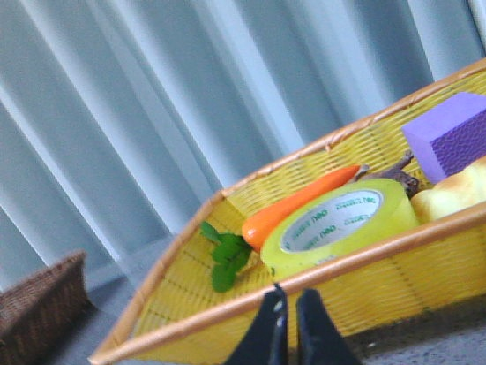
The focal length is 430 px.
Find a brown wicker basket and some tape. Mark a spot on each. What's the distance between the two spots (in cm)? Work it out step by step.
Brown wicker basket: pixel (40, 308), depth ≈ 53.0 cm
Tape: pixel (326, 218), depth ≈ 35.0 cm
Gap in the image plane ≈ 35.2 cm
Depth gap = 53.0 - 35.0 = 18.0 cm
Straight-line distance = √(gap in the image plane² + depth gap²) = √(35.2² + 18.0²) = 39.5 cm
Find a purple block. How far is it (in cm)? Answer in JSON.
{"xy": [467, 125], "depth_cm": 32.6}
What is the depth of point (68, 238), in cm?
84.1
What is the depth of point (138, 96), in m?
0.718
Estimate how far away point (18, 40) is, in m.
0.703
